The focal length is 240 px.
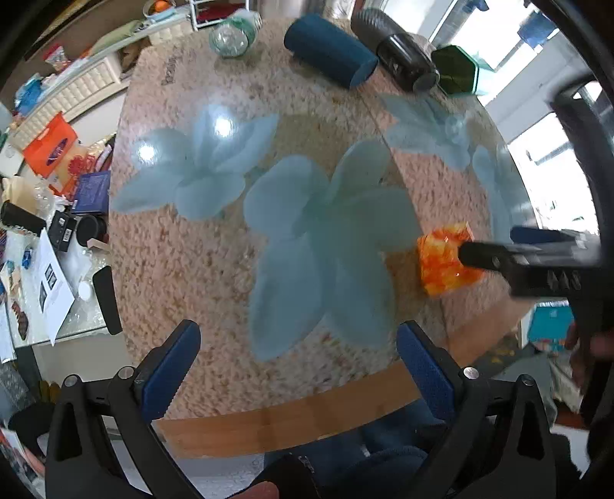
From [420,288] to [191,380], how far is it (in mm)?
235

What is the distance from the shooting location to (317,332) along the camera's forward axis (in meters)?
0.195

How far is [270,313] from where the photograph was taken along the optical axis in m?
0.193

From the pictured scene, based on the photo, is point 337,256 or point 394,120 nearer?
point 337,256

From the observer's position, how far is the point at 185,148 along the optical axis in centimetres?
20.8

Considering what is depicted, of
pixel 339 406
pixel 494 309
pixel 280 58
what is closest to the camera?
pixel 339 406

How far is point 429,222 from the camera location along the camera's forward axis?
22.7cm

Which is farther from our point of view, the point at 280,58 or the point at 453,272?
the point at 280,58

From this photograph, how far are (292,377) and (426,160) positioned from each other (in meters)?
0.280

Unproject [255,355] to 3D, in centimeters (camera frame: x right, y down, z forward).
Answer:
(-4.0, 8.6, 18.6)

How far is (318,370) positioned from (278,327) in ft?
0.176

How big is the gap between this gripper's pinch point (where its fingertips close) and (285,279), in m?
0.072

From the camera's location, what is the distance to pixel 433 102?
0.270 m

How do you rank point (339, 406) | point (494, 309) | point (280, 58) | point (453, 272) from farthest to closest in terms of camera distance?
point (280, 58) > point (494, 309) > point (339, 406) > point (453, 272)

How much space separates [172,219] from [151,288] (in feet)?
0.219

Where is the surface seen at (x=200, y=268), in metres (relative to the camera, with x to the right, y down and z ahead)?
(-0.088, 0.011, 0.192)

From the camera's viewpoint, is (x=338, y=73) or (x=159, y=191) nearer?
(x=159, y=191)

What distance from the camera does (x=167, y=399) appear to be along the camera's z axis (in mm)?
67

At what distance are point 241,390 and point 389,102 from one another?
37.5 cm

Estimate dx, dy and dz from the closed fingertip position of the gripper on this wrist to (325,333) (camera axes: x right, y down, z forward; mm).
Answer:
(21, 33, 66)

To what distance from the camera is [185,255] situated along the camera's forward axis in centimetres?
19.2

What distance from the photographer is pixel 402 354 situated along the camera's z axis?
100 mm

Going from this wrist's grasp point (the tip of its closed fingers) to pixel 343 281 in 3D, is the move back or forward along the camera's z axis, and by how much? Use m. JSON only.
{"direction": "forward", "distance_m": 0.075}

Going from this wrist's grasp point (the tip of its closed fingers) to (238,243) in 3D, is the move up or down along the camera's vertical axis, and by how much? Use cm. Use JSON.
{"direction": "up", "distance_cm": 4.5}

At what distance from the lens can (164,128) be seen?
210 millimetres

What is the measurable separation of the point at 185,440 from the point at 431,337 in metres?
0.275

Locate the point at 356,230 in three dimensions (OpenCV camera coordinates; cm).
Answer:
(5.0, -2.3, 21.5)
